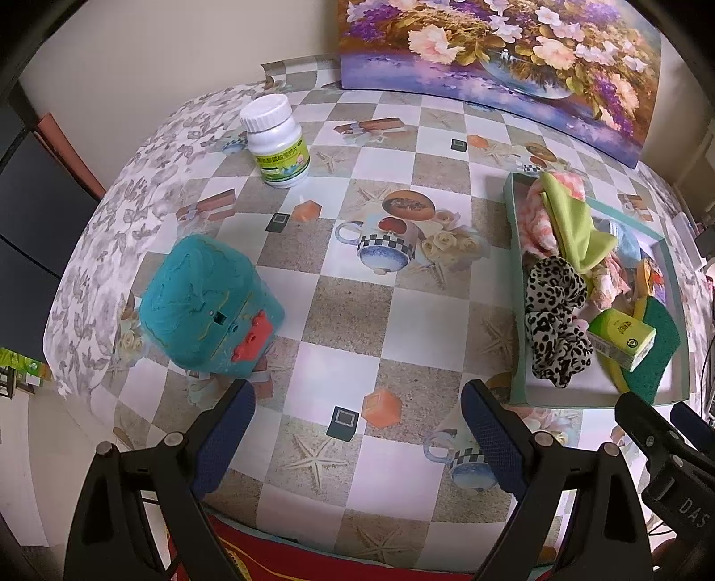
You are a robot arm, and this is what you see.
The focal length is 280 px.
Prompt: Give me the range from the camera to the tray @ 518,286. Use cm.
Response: 20.4 cm

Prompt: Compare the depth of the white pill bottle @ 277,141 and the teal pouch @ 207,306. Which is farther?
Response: the white pill bottle

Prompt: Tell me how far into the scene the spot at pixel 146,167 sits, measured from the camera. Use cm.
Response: 36.8 cm

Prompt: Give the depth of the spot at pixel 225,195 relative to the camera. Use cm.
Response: 29.5 cm

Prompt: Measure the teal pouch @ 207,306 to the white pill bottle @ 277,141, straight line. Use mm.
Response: 179 mm

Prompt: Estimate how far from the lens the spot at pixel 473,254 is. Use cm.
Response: 23.6 cm

